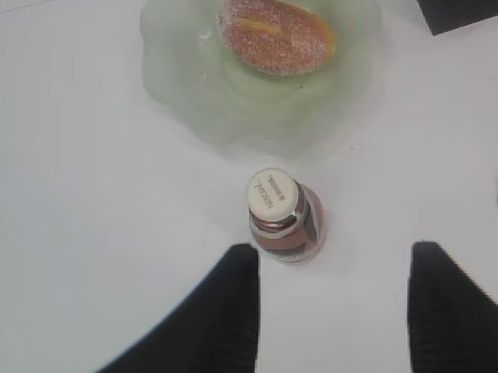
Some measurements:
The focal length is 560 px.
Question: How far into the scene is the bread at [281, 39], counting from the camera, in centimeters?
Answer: 49.6 cm

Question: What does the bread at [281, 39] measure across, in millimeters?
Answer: 63 mm

